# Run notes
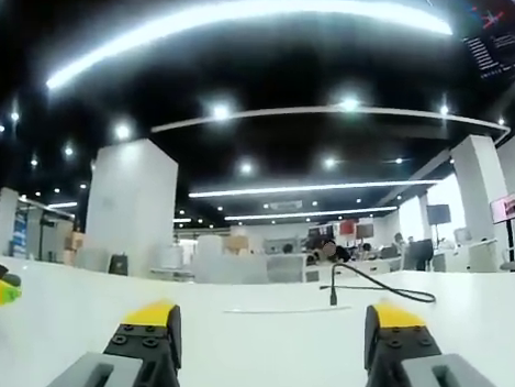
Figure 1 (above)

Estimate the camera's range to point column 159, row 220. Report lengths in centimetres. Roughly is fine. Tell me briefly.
The camera is 318 cm from point column 159, row 220.
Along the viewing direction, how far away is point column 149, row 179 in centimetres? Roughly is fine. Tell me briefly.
It's roughly 301 cm from the lens.
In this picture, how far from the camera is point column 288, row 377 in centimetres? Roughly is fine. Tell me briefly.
Its depth is about 18 cm.
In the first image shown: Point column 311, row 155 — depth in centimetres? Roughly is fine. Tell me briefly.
The camera is 428 cm from point column 311, row 155.
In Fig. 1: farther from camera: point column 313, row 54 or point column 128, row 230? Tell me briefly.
Farther: point column 128, row 230
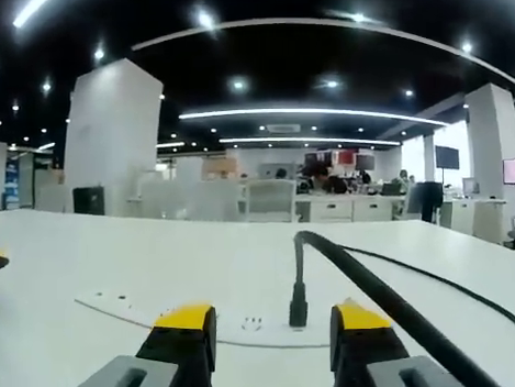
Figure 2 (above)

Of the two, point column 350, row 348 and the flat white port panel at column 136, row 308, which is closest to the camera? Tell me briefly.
The nearer one is point column 350, row 348.
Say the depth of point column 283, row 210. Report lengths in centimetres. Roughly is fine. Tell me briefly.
About 201 cm.
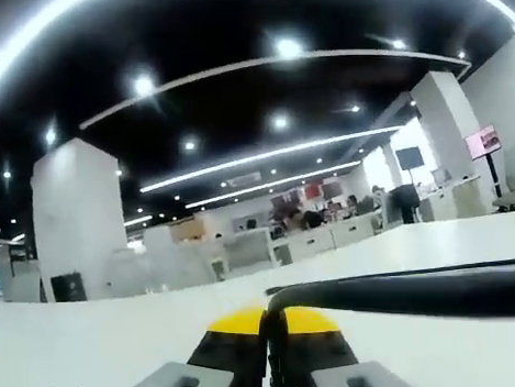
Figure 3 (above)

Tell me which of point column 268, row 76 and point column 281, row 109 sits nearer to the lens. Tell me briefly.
Point column 268, row 76 is closer.
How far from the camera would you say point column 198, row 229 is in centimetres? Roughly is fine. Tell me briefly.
Looks like 279 cm.
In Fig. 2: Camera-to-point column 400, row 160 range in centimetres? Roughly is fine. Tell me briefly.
Close to 492 cm.
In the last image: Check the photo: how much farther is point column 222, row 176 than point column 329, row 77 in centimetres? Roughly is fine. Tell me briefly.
145 cm more distance.
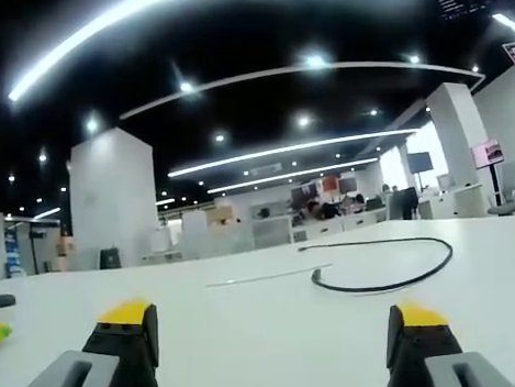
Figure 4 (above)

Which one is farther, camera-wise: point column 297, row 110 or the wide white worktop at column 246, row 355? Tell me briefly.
Point column 297, row 110 sits farther back.
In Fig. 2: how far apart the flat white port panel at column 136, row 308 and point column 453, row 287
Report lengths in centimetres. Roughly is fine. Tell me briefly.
~39 cm
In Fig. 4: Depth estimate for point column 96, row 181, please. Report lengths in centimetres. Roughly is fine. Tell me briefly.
I'd estimate 255 cm.
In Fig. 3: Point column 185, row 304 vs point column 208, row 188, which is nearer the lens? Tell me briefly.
Point column 185, row 304, I think.
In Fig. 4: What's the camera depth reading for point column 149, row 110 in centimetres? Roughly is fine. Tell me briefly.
Around 326 cm.
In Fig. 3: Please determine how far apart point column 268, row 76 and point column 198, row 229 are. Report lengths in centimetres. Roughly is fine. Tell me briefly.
Just about 220 cm.
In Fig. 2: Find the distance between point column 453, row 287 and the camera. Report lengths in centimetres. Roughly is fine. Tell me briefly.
Roughly 21 cm.
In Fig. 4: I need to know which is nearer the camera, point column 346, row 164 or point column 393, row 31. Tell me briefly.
Point column 393, row 31.
